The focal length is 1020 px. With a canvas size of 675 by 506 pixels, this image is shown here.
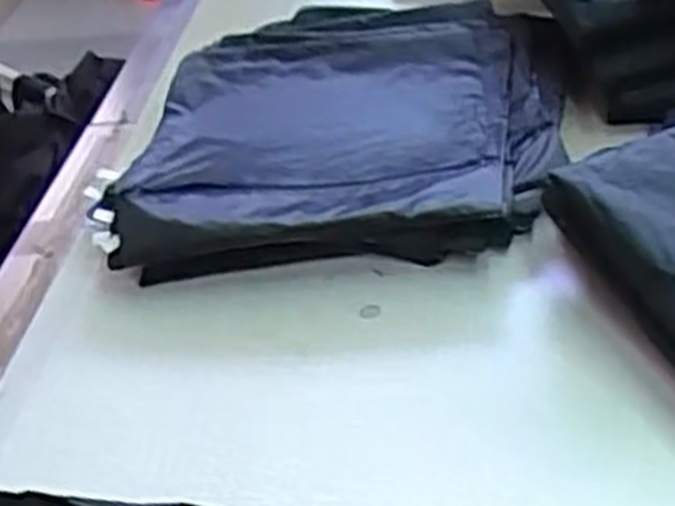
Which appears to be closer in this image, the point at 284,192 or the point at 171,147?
the point at 284,192

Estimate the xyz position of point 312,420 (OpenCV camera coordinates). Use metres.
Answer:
(-0.014, 0.099, 0.604)

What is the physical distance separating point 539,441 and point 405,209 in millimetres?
190

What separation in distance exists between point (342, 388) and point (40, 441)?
7.14 inches

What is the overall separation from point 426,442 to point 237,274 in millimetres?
205

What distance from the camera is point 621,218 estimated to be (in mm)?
596

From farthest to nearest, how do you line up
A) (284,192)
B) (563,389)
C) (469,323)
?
1. (284,192)
2. (469,323)
3. (563,389)

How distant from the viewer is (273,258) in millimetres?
708

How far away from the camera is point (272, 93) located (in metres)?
0.900

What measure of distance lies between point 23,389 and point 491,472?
0.304m

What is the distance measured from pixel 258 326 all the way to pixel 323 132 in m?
0.208

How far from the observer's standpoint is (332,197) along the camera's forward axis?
0.709m

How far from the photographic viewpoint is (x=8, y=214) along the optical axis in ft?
4.779

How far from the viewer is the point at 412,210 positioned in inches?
26.82

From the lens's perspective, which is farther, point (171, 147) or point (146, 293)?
point (171, 147)

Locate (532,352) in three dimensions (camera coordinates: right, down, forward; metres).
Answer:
(0.119, 0.061, 0.617)

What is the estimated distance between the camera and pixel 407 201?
2.259 feet

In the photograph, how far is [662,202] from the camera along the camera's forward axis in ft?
2.030

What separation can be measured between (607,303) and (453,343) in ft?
0.322

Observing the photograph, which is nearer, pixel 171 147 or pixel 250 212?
pixel 250 212

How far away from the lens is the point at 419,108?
0.840 m

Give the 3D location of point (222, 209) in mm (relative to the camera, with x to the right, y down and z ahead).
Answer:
(-79, -30, 714)

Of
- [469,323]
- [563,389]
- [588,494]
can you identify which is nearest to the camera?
[588,494]
